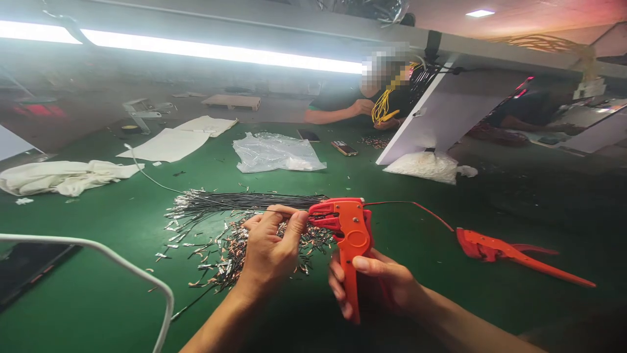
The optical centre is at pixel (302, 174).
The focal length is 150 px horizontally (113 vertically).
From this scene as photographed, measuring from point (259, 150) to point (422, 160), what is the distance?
0.479m

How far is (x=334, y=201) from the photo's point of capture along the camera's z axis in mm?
193

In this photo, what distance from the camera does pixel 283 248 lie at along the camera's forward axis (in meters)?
0.154

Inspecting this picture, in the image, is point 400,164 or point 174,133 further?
point 174,133

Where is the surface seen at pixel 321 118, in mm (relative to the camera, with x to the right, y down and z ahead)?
(95, -379, 785)

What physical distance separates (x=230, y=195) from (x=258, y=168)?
12.5 centimetres

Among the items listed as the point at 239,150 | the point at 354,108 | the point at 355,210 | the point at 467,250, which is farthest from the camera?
the point at 354,108

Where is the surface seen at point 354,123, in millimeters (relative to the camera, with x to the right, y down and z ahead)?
(311, -414, 927)

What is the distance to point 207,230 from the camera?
28.0 centimetres

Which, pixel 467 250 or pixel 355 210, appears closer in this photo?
pixel 355 210

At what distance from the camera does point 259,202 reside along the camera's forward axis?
334 millimetres

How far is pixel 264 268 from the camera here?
0.147 metres

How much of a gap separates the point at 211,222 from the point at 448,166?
0.625 meters

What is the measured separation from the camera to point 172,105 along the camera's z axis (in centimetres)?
62.1

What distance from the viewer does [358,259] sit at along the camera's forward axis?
0.164m

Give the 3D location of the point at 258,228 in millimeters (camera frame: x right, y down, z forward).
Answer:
(-46, 74, 163)

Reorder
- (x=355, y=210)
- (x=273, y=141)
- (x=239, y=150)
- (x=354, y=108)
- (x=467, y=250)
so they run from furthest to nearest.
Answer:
(x=354, y=108), (x=273, y=141), (x=239, y=150), (x=467, y=250), (x=355, y=210)

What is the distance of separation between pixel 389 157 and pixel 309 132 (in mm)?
396

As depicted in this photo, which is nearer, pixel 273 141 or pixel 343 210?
pixel 343 210

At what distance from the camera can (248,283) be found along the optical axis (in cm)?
14.8

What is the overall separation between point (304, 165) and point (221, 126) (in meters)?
0.495

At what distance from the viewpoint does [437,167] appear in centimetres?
43.6

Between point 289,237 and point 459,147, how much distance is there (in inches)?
41.97
